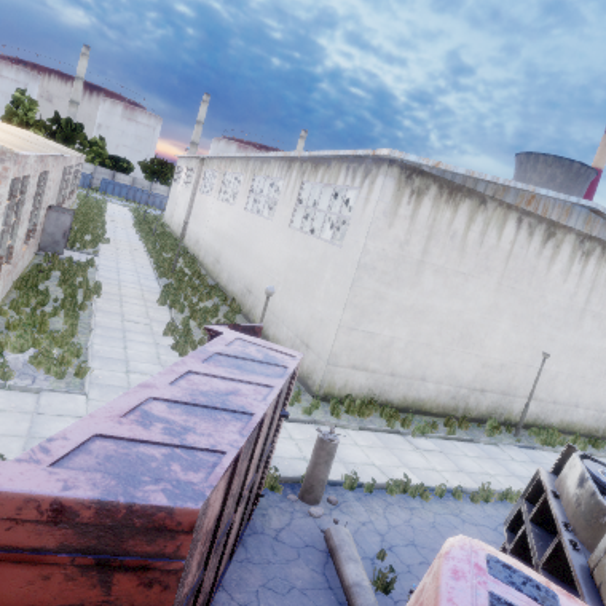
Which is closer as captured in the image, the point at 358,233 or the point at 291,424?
the point at 291,424

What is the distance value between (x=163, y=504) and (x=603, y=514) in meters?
6.53

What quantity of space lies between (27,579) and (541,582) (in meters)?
4.10

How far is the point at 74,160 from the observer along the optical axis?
38.3 m

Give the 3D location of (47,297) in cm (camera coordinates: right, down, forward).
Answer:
(-880, -22, 1788)

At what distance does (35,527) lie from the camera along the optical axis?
3787 mm

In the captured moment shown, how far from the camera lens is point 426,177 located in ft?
52.0

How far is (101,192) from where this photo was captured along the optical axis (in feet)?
249

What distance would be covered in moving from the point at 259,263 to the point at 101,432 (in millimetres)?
20242

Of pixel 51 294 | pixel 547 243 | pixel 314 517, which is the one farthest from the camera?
pixel 51 294

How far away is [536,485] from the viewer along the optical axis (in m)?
9.69

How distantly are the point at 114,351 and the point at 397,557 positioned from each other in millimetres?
10240

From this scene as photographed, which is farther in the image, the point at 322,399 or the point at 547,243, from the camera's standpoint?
the point at 547,243

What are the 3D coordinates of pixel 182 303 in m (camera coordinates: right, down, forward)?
(-5.21, 0.01, 22.42)

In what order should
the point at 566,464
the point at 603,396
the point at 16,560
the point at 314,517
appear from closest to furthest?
the point at 16,560
the point at 566,464
the point at 314,517
the point at 603,396

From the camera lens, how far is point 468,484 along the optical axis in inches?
540

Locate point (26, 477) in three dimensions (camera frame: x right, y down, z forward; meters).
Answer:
(-2.03, 1.28, 3.84)

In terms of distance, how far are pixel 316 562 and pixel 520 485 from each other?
8.42 metres

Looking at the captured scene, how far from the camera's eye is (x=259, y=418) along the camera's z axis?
19.8 ft

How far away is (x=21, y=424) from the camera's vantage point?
1040cm

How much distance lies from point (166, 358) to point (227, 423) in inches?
446

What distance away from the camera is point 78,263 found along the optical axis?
2435 cm

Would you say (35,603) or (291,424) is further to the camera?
(291,424)
